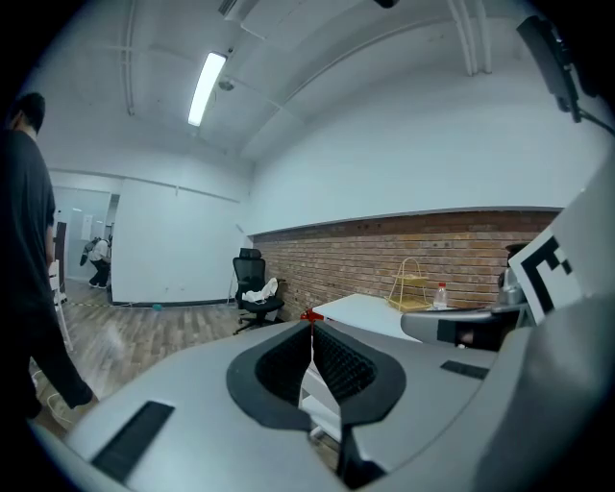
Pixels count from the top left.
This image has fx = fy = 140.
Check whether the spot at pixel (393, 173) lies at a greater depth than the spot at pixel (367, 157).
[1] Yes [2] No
2
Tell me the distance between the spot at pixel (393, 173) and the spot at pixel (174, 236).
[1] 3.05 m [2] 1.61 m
1
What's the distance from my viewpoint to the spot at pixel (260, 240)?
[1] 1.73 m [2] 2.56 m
2
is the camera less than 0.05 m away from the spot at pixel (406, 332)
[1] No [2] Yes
1
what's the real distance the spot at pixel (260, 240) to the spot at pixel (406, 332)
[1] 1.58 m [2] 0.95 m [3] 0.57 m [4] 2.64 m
4
